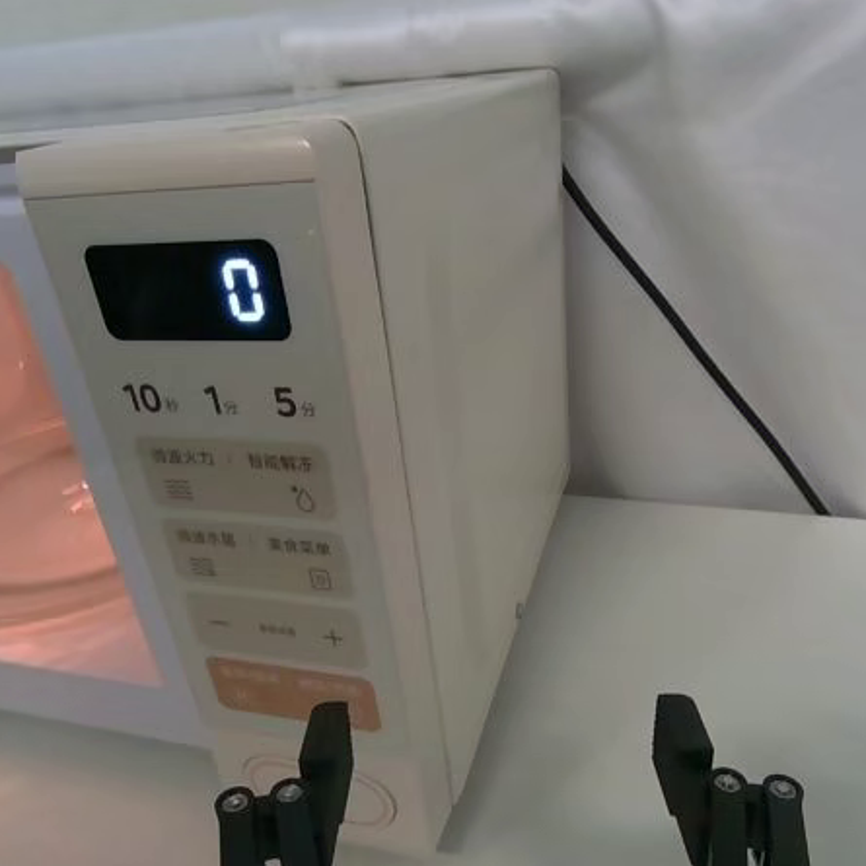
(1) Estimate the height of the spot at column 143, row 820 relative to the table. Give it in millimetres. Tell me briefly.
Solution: The spot at column 143, row 820 is 0mm above the table.
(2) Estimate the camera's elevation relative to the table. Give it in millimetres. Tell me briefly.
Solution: The camera is 260mm above the table.
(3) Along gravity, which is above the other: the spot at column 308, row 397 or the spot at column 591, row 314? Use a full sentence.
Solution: Of the spot at column 308, row 397 and the spot at column 591, row 314, the spot at column 308, row 397 is higher.
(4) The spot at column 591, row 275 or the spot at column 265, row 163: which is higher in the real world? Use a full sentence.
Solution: The one that's higher is the spot at column 265, row 163.
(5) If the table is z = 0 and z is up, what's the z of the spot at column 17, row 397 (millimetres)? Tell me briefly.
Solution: The spot at column 17, row 397 is 77mm above the table.
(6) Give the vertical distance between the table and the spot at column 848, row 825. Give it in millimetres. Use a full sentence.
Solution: Measured up from the table, the spot at column 848, row 825 is at 0mm.
